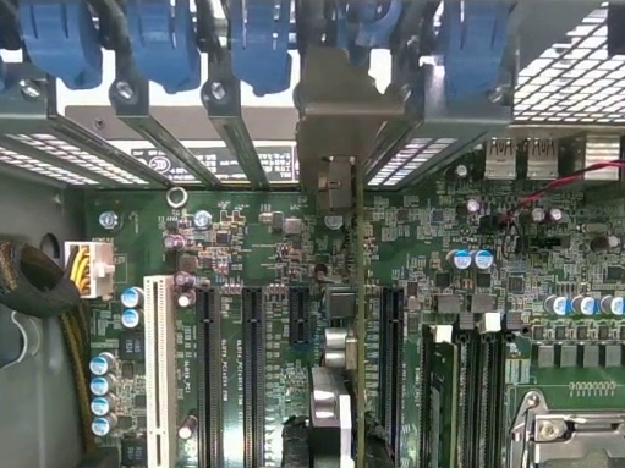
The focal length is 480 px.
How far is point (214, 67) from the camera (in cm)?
10.2
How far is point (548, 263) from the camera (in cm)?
21.8
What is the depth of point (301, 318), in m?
0.214
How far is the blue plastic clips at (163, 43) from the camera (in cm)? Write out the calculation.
Physical span ~ 1.2 cm
Endpoints: (133, 49), (194, 37)
Span in pixels = sqrt((194 - 133)**2 + (49 - 37)**2) = 62 px
Depth = focal length * physical span / span in pixels = 480 * 1.2 / 62 = 9.3 cm
